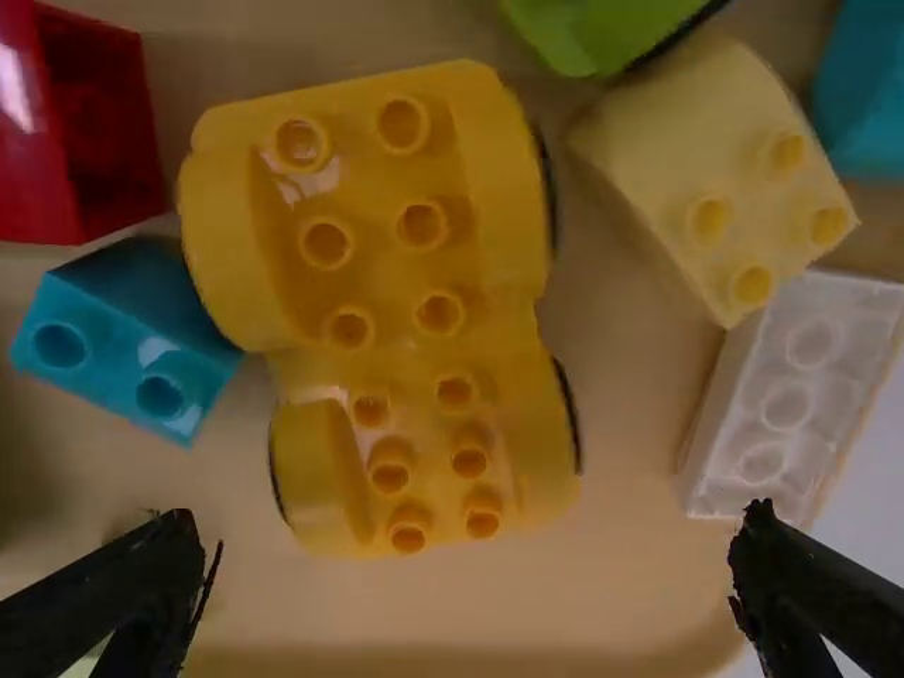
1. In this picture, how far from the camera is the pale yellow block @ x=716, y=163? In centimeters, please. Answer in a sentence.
The range from the camera to the pale yellow block @ x=716, y=163 is 9.8 cm.
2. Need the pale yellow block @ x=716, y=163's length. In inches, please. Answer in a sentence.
In real life, the pale yellow block @ x=716, y=163 is about 1.9 in long.
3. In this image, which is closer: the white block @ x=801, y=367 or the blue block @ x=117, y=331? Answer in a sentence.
Of the white block @ x=801, y=367 and the blue block @ x=117, y=331, nearest the camera position is the blue block.
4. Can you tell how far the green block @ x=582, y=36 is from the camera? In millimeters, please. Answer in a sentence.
The green block @ x=582, y=36 appears at a camera distance of 86 mm.
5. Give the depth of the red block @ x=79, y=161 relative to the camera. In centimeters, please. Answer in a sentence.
The red block @ x=79, y=161 appears at a camera distance of 8.2 cm.
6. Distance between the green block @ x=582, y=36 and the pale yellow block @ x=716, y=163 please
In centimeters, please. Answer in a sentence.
The estimated distance from the pale yellow block @ x=716, y=163 to the green block @ x=582, y=36 is 3.3 cm.
